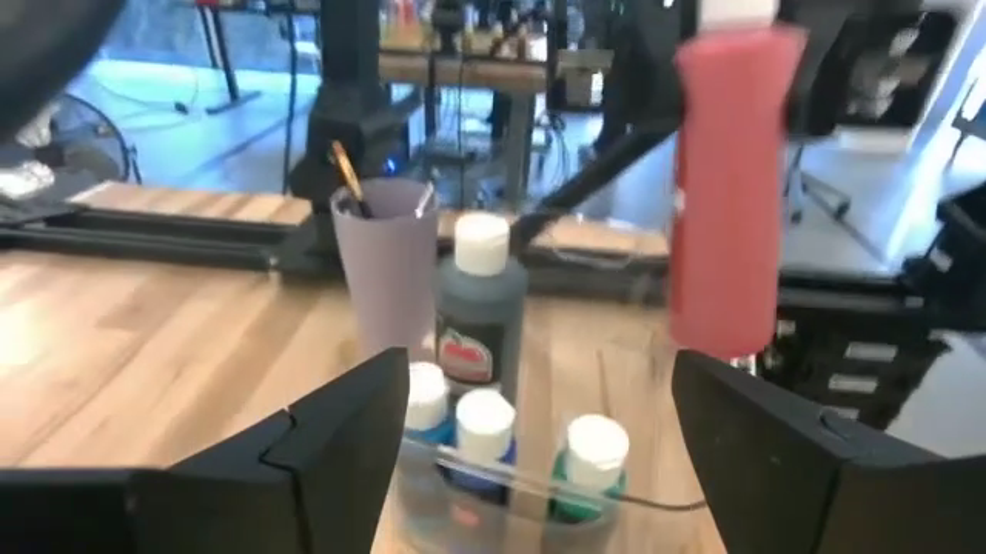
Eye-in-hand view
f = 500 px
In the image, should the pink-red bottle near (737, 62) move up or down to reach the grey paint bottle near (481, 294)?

down

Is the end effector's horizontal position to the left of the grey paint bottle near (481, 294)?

no

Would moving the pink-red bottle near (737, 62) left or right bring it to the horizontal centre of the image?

left

